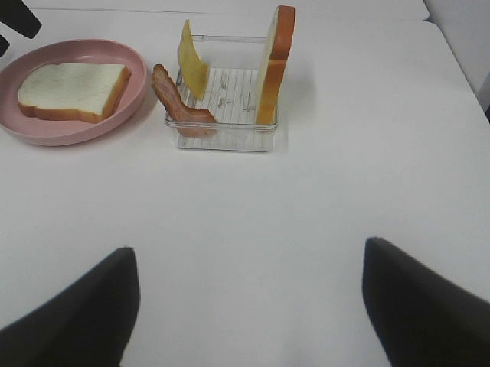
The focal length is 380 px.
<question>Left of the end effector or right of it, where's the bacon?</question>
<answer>Left.</answer>
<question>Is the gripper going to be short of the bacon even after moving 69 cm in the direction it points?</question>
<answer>No.</answer>
